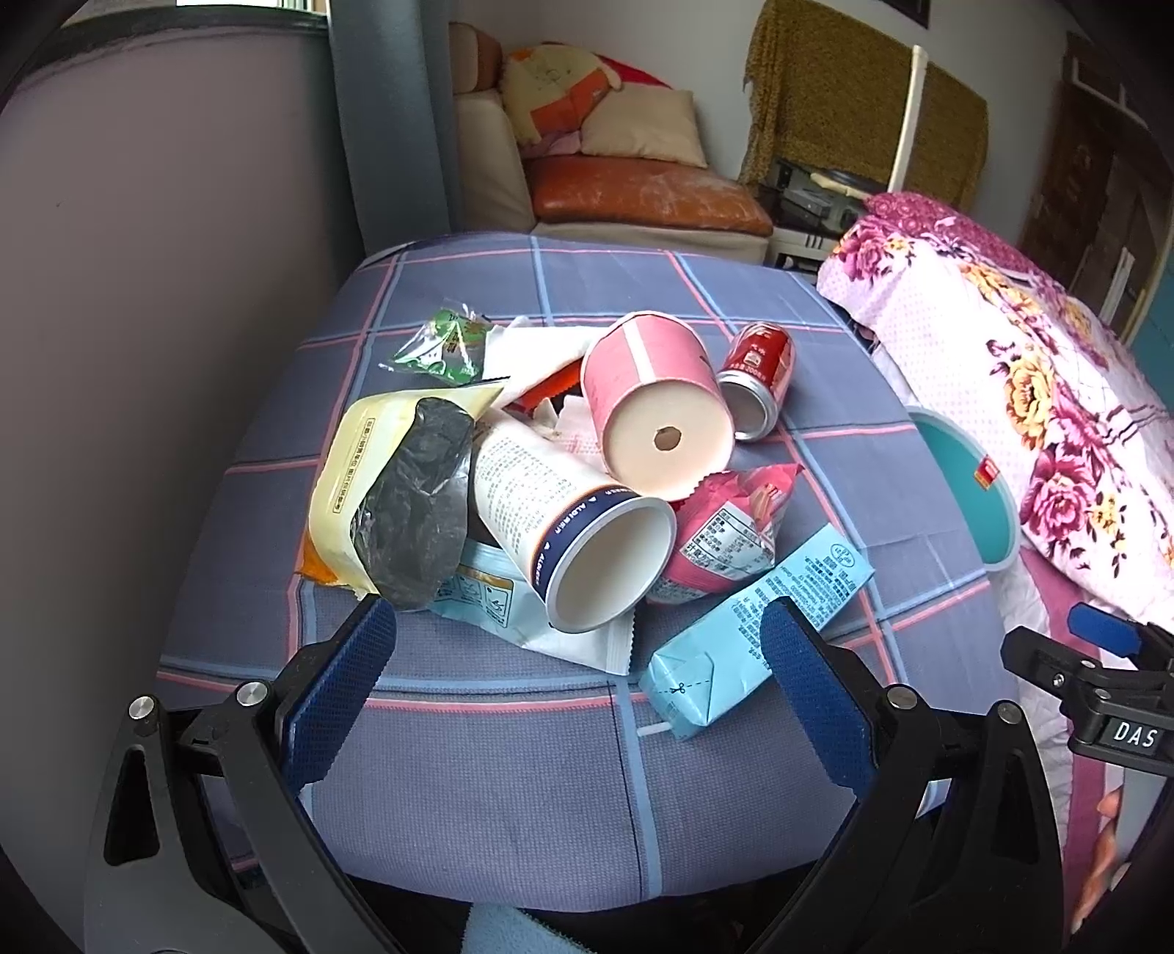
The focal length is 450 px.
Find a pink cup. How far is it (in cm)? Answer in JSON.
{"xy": [660, 410], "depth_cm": 17.0}
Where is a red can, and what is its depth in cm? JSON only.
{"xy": [759, 374], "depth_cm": 27.6}
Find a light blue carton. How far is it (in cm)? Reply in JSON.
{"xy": [726, 642], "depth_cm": 17.6}
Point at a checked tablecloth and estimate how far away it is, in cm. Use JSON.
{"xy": [478, 748], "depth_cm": 18.3}
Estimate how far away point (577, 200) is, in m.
0.93
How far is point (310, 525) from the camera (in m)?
0.18
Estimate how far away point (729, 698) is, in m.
0.16
